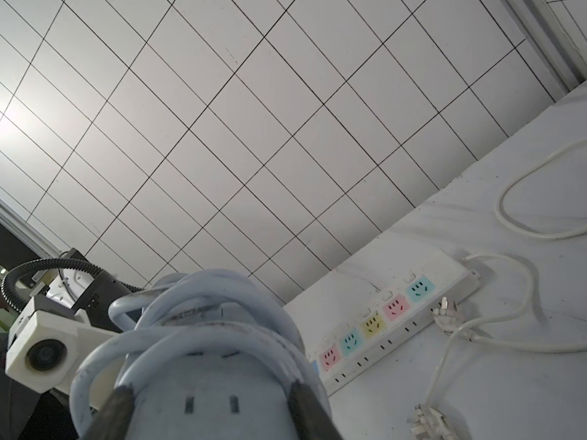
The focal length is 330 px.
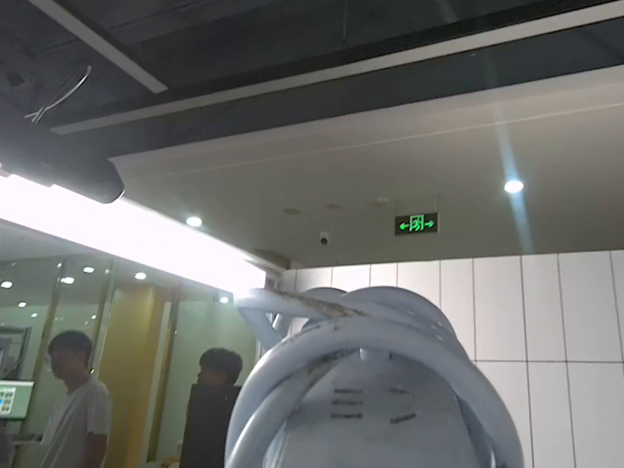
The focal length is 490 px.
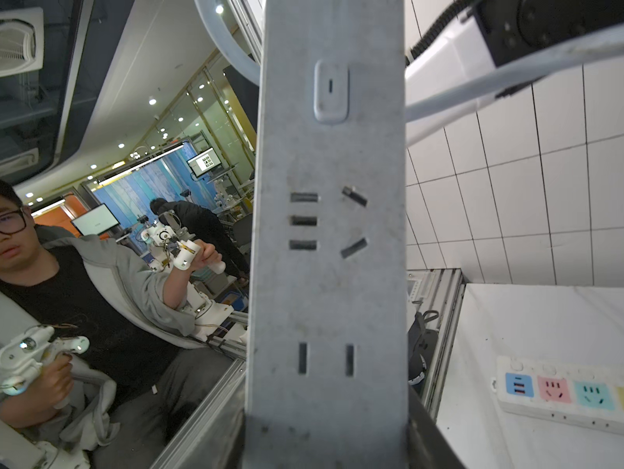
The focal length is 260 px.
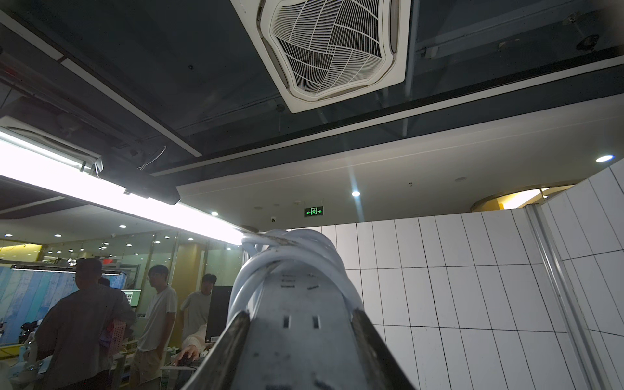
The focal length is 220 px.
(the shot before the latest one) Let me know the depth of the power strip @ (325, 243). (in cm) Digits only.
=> 7.6
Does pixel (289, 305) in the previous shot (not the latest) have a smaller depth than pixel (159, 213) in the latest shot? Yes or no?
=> yes
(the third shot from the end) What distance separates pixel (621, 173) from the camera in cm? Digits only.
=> 254.6
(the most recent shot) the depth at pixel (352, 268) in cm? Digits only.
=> 81.5
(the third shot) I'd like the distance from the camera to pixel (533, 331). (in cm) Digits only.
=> 47.8
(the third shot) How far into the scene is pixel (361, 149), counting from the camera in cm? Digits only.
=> 7.7
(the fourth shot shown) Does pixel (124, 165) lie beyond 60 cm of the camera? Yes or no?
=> no
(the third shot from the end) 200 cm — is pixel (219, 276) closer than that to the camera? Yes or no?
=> yes
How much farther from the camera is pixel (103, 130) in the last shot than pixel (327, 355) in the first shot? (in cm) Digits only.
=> 182.6
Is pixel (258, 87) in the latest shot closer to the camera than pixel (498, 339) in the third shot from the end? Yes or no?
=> no
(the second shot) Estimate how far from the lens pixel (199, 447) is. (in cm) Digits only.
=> 107.7
